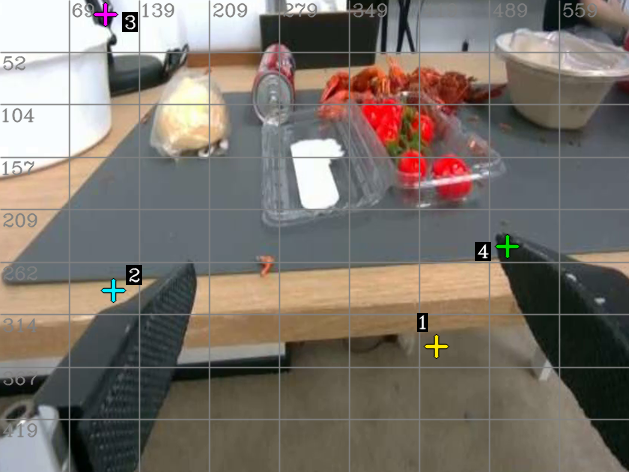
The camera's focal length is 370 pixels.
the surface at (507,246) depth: 11 cm
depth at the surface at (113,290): 25 cm
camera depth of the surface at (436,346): 127 cm
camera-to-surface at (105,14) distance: 61 cm
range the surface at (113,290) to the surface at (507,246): 24 cm
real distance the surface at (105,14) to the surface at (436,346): 117 cm
